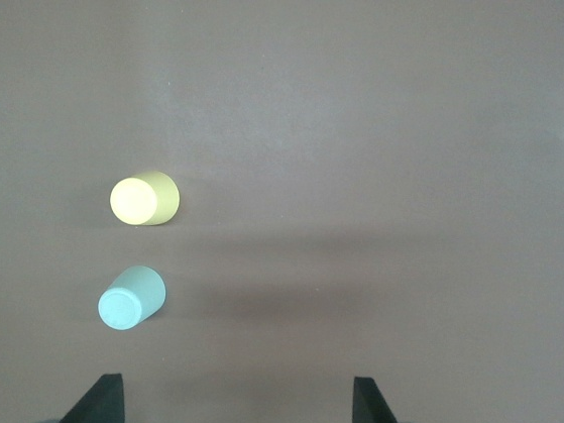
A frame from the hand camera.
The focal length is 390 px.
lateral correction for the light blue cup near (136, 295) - Left.
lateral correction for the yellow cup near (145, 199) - Left.
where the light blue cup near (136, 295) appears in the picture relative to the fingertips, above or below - Above.
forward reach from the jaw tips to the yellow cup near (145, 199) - 31 centimetres.
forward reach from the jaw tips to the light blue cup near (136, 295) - 31 centimetres.
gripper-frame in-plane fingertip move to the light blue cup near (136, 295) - Left by 15 centimetres, down by 4 centimetres.
